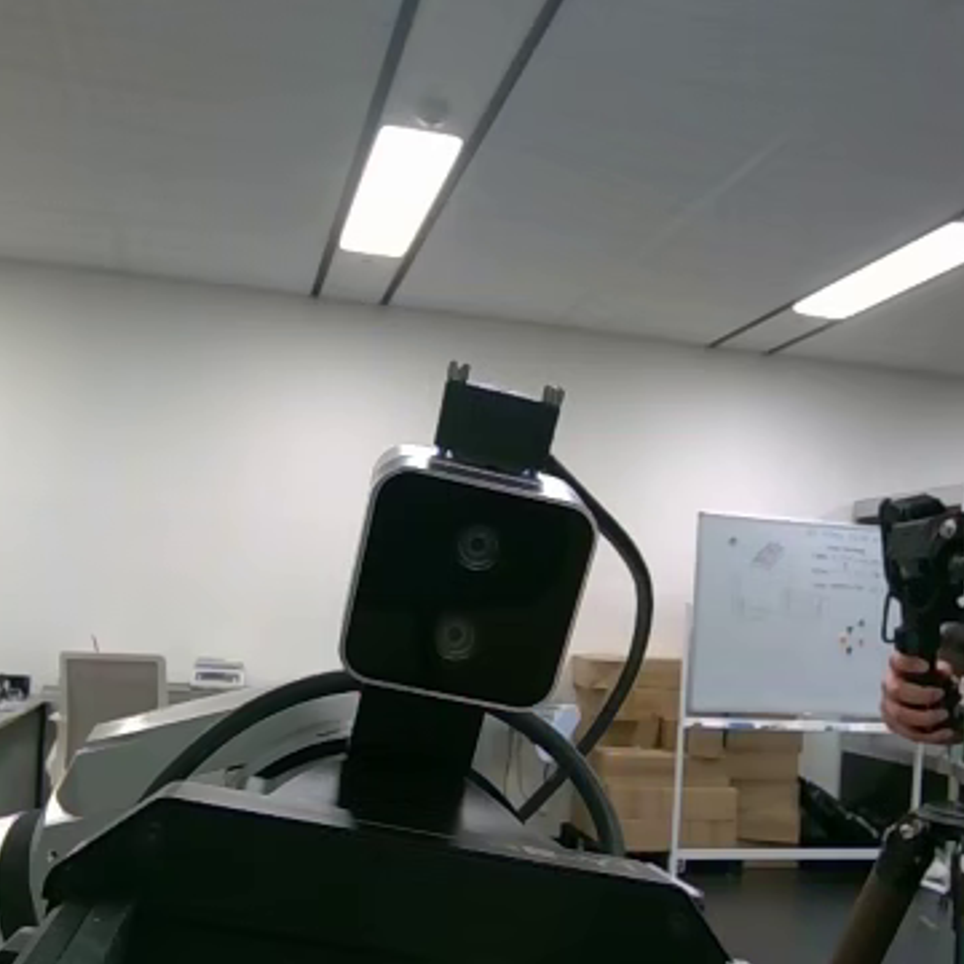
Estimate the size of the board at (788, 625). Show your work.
Actual size ≈ 90.2 cm
Edges: (783, 713), (795, 521)
Size in the image = sqrt((795 - 783)^2 + (713 - 521)^2) = 192 px
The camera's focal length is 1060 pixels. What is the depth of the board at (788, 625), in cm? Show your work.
Distance = focal length * actual size / size in the image = 1060 * 90.2 / 192 = 498.0 cm
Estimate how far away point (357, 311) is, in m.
5.541
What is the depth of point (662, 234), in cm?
449.2
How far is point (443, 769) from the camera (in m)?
0.222
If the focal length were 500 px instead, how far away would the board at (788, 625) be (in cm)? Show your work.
Distance = focal length * actual size / size in the image = 500 * 90.2 / 192 = 234.9 cm
